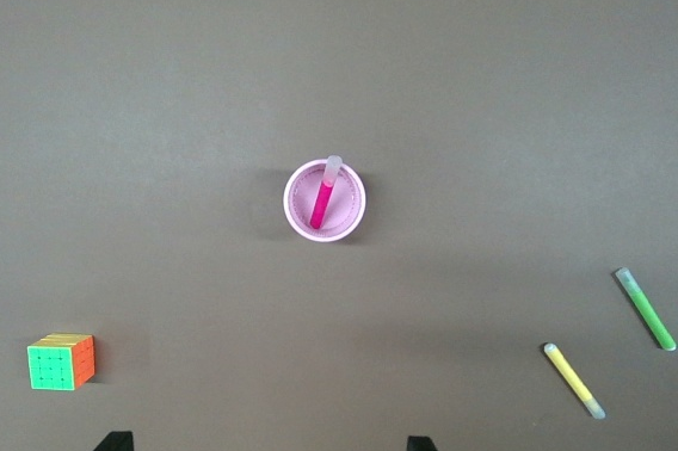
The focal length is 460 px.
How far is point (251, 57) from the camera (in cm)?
57.1
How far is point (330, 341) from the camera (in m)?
0.64
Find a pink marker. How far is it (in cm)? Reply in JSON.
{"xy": [334, 162], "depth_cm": 49.2}
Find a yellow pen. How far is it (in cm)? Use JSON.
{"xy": [554, 354], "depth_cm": 62.0}
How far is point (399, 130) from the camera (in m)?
0.58
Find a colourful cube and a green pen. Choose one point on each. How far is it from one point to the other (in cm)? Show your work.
Colourful cube: at (61, 360), depth: about 60.4 cm
Green pen: at (628, 283), depth: about 59.7 cm
Difference across the image: about 74.8 cm
Depth difference = 60.4 - 59.7 = 0.7 cm
Distance = sqrt(difference across the image^2 + depth difference^2) = sqrt(74.8^2 + 0.7^2) = 74.8 cm
